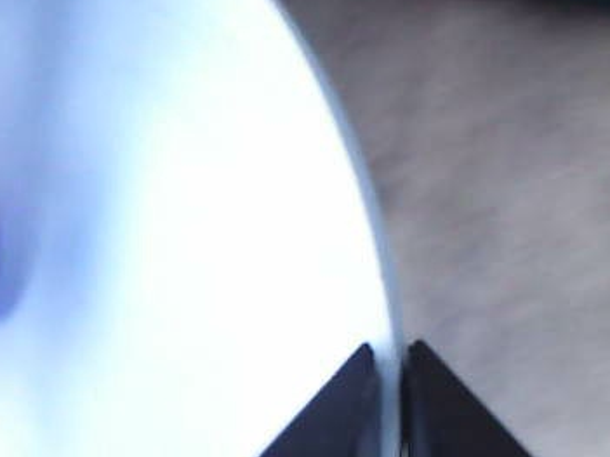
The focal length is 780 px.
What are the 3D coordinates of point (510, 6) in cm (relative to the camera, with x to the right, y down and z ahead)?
(5.4, -5.9, 20.0)

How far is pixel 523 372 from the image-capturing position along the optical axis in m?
0.207

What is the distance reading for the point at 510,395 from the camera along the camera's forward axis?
21.0cm

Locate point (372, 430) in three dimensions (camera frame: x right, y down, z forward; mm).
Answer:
(9, 25, 100)

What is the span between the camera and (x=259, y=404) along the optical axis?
0.151 m

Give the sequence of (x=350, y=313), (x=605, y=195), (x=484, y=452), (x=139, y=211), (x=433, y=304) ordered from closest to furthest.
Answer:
(x=484, y=452)
(x=350, y=313)
(x=139, y=211)
(x=605, y=195)
(x=433, y=304)

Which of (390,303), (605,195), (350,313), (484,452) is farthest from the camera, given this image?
(605,195)

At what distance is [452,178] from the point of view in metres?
0.216

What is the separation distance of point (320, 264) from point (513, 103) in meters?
0.092

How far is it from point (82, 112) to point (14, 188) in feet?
0.096

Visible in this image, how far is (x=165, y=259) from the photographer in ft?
0.532

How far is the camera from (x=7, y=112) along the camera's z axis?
181 millimetres

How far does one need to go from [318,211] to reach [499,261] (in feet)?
0.292

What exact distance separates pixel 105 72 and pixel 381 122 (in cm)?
9.1

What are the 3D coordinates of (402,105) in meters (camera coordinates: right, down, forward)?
(0.028, -0.036, 0.223)

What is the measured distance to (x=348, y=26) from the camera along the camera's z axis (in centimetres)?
23.1

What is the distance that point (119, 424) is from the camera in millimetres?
175

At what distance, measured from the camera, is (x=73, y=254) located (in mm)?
178

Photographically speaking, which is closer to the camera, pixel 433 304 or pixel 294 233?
pixel 294 233

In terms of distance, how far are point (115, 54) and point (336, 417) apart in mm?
93

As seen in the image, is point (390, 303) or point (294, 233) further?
point (294, 233)

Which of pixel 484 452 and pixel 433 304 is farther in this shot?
pixel 433 304

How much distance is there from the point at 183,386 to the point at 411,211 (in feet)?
0.294
